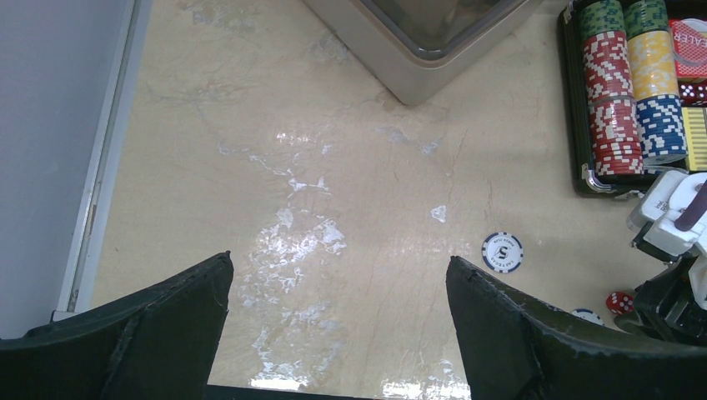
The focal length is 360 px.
Planning a pinch grasp on the blue-and-white poker chip near (x=502, y=249): how wide is it?
about 4.1 centimetres
What is the true 3D distance from the yellow disc near (x=651, y=60) to the red die near (x=619, y=302)?
about 23.5 centimetres
Please tell me the depth of the blue-and-white poker chip near (x=502, y=249) as seen from the camera.
about 35.3 centimetres
What's the distance to the yellow disc near (x=651, y=60) from the camera position?
about 34.2 centimetres
